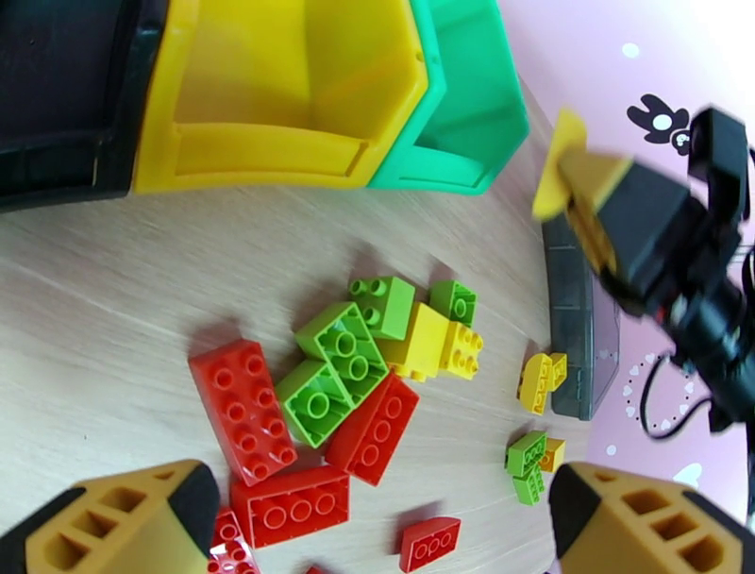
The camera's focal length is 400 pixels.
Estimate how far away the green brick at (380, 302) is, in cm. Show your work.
True size ≈ 3.3 cm
Opposite edges: (378, 337), (383, 277)
Size in pixels = √((383 - 378)² + (337 - 277)²) = 60 px
Distance from the camera = focal length × true size / size in pixels = 400 × 3.3 / 60 = 22.0 cm
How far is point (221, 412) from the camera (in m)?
0.155
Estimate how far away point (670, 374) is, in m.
0.642
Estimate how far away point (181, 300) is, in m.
0.163
